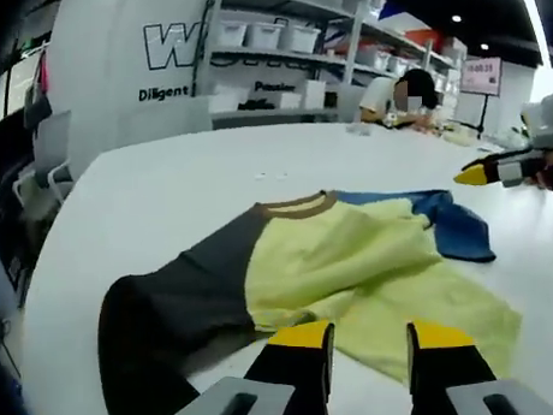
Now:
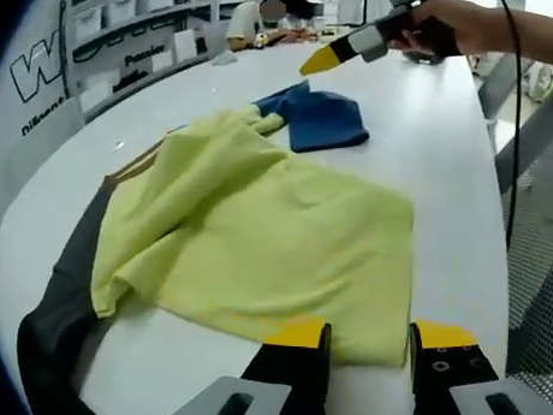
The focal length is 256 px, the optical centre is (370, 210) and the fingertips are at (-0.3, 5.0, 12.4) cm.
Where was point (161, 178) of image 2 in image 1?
[343, 243]
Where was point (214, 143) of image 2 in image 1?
[391, 233]
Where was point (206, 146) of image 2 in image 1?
[382, 231]
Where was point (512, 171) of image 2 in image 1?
out of view
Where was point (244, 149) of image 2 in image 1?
[418, 249]
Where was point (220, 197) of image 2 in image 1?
[391, 278]
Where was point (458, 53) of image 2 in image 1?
out of view
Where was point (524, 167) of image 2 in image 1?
out of view
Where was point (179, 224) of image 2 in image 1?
[355, 286]
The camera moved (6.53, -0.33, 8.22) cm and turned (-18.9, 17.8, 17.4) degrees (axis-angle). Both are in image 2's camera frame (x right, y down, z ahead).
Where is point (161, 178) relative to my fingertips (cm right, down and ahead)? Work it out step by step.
In image 1: (343, 243)
Lens distortion: too large to triangulate
Depth by eye ~ 15.9 cm
Right of the camera ~ -17.4 cm
Down from the camera ~ -2.7 cm
Offset = (right, down, depth) - fingertips = (-17.4, -2.7, 15.9) - (-0.3, 5.0, 12.4) = (-17.1, -7.7, 3.5) cm
If I closed now, would that point be between the fingertips? no
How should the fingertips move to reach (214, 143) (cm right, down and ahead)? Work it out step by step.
In image 1: (391, 233)
Lens distortion: too large to triangulate
Depth by eye ~ 18.3 cm
Right of the camera ~ -13.2 cm
Down from the camera ~ -5.7 cm
Offset = (right, down, depth) - fingertips = (-13.2, -5.7, 18.3) - (-0.3, 5.0, 12.4) = (-12.9, -10.7, 5.9) cm
If I closed now, would that point be between the fingertips? no
